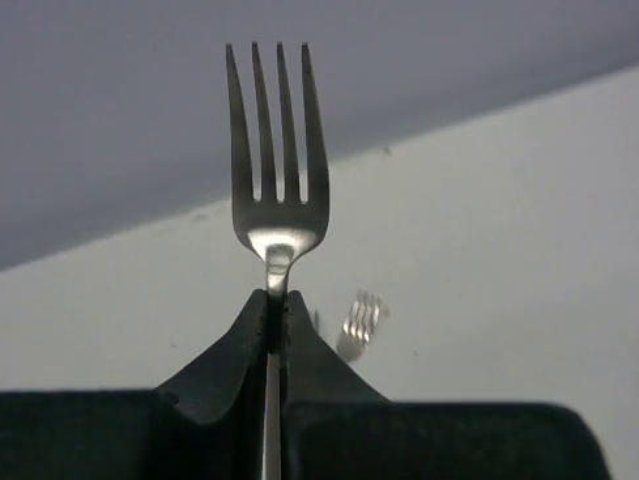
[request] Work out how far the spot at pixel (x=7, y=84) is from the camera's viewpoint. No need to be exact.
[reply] 450 mm
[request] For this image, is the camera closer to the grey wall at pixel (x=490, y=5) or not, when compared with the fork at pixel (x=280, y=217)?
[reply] no
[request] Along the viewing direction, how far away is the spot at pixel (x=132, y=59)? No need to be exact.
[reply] 473 mm
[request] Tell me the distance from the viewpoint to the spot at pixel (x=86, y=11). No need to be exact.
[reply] 429 mm
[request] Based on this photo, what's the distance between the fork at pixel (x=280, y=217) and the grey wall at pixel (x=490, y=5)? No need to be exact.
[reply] 518 mm
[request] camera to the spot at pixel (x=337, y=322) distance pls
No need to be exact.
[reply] 467 mm
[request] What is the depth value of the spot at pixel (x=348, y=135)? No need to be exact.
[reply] 618 mm
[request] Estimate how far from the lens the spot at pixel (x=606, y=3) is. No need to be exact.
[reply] 611 mm
